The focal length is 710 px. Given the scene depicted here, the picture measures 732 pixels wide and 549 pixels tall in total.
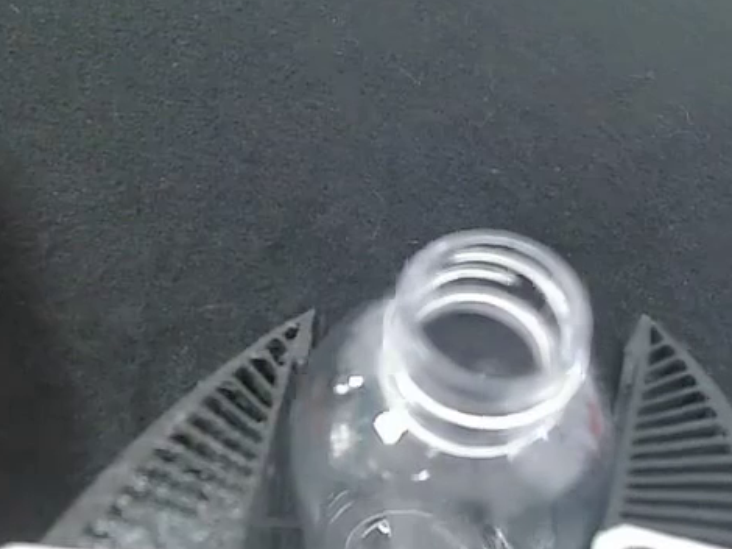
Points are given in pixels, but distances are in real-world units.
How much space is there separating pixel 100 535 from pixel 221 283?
10.3 centimetres

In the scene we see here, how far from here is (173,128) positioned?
0.219m

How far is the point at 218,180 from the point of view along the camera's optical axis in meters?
0.209

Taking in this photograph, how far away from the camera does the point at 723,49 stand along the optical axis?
0.786ft

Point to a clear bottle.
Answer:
(439, 501)

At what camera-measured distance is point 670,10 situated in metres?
0.250

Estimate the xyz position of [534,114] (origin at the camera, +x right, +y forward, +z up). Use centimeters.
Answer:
(5.4, 22.4, 5.1)

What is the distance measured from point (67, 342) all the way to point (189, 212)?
47 millimetres

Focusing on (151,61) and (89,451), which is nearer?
(89,451)

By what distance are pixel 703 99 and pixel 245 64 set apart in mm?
151

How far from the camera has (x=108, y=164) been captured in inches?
8.33

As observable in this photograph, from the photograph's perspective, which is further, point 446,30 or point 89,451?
point 446,30

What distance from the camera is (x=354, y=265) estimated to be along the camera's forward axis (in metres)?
0.194

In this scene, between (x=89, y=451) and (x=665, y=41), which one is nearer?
(x=89, y=451)

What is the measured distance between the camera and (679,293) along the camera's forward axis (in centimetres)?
18.9

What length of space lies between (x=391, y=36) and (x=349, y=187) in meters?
0.067

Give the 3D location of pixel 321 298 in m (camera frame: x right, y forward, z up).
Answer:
(-0.012, 0.189, -0.006)

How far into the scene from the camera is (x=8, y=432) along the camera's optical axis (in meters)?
0.171
